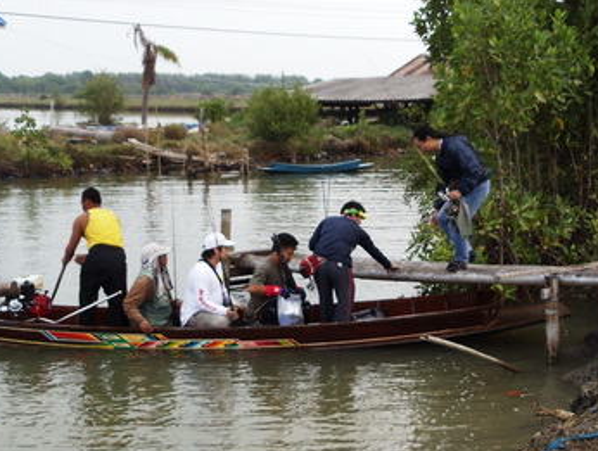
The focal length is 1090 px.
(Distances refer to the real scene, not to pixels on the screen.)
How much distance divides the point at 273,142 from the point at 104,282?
34.0m

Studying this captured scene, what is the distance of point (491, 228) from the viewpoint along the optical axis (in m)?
14.4

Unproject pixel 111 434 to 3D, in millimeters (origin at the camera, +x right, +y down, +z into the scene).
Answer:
(-1887, 2104, 10854)

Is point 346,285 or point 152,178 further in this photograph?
point 152,178

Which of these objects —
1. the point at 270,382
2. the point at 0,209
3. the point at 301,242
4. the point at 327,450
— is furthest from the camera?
the point at 0,209

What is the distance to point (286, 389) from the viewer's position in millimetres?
12318

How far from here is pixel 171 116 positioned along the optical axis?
80467mm

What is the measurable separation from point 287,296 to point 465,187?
266 centimetres

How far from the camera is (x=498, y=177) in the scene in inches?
558

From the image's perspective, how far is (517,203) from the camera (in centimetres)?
1435

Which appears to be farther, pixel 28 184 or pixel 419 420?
pixel 28 184

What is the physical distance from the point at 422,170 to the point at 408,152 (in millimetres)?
1415

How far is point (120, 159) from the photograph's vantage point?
43650mm

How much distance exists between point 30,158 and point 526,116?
1145 inches

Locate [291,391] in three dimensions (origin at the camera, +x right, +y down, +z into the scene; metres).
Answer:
(-0.09, 1.88, 12.25)

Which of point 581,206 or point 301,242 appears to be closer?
point 581,206

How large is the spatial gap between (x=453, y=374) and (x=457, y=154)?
259 centimetres

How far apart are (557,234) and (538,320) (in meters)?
1.53

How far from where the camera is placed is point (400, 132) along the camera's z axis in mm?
54507

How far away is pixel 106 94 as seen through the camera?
186 ft

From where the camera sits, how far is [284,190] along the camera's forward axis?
36.7 meters

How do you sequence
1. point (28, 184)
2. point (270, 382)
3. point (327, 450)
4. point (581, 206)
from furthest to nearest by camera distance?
point (28, 184) → point (581, 206) → point (270, 382) → point (327, 450)

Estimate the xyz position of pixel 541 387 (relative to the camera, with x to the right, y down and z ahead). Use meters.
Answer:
(2.70, 1.81, 12.00)
